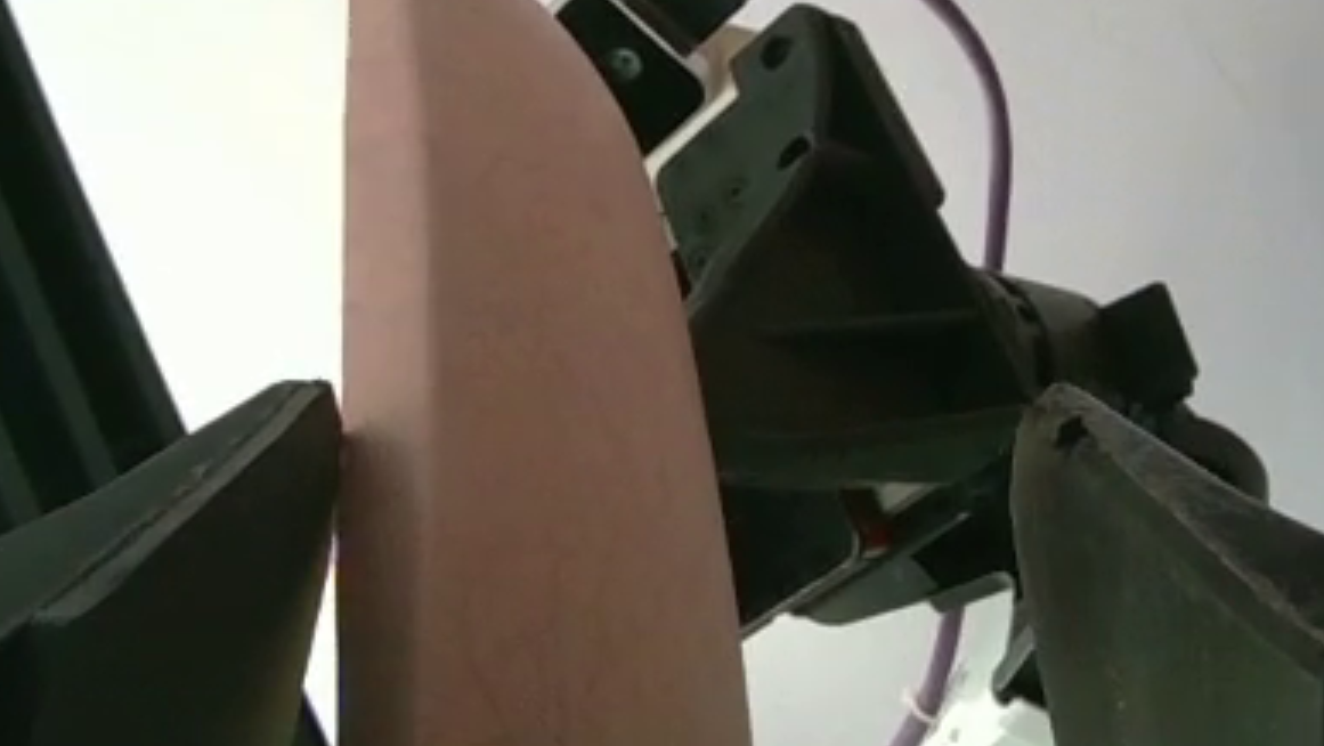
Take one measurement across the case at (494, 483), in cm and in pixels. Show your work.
True span ≈ 3.6 cm
Endpoints: (345, 487), (718, 479)
Apparent span = √((718 - 345)² + (487 - 479)²) = 373 px
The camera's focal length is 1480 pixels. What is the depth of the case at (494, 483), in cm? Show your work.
Distance = focal length × true span / apparent span = 1480 × 3.6 / 373 = 14.3 cm
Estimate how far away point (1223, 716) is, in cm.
9.3
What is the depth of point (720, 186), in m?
0.304
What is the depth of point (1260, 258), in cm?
70.2
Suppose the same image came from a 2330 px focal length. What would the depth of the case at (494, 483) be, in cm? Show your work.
Distance = focal length × true span / apparent span = 2330 × 3.6 / 373 = 22.5 cm
